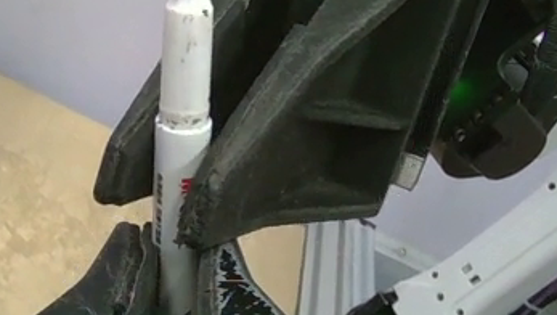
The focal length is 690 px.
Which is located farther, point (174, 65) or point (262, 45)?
point (262, 45)

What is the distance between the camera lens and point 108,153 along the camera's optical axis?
0.12 metres

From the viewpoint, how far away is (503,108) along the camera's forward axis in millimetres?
286

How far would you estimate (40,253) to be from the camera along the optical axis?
625 millimetres

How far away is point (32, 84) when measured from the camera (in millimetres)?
819

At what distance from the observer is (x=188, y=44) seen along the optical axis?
0.362ft

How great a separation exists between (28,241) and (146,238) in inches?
21.45

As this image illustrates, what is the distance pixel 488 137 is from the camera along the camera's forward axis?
0.29m

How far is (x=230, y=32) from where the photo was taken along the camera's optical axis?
14.5 centimetres

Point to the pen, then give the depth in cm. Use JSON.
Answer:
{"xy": [182, 76], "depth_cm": 11.3}

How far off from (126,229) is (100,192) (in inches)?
0.49

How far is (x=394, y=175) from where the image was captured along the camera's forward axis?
0.18 m

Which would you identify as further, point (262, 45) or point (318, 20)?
point (262, 45)

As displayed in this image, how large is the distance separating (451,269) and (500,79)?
292mm

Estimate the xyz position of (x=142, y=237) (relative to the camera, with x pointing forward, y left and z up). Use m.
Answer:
(0.129, 0.026, -0.015)

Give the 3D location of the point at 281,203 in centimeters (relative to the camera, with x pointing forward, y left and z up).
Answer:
(15.2, 0.0, -1.0)

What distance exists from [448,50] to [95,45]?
66.5cm
